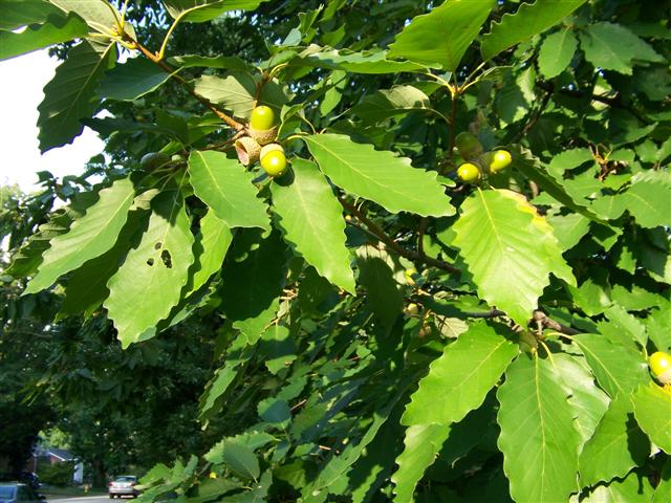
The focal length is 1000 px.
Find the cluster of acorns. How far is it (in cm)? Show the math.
Position in the image: (262, 143)
Endpoints: (255, 107), (268, 175)
Size in the image = sqrt((268 - 255)^2 + (175 - 107)^2) = 69 px
Real size: about 5.5 cm
Depth = focal length * real size / size in the image = 1000 * 5.5 / 69 = 79.7 cm
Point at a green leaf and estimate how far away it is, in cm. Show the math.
Position in the image: (152, 270)
Endpoints: (123, 346), (179, 195)
Size in the image = sqrt((179 - 123)^2 + (346 - 195)^2) = 161 px
Real size: about 11.9 cm
Depth = focal length * real size / size in the image = 1000 * 11.9 / 161 = 73.9 cm
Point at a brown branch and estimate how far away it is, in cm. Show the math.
Position in the image: (395, 244)
Endpoints: (340, 201), (459, 271)
Size in the image = sqrt((459 - 340)^2 + (271 - 201)^2) = 138 px
Real size: about 13.0 cm
Depth = focal length * real size / size in the image = 1000 * 13.0 / 138 = 94.2 cm
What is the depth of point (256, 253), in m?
0.808
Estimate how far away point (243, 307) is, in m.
0.802
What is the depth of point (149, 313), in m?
0.722
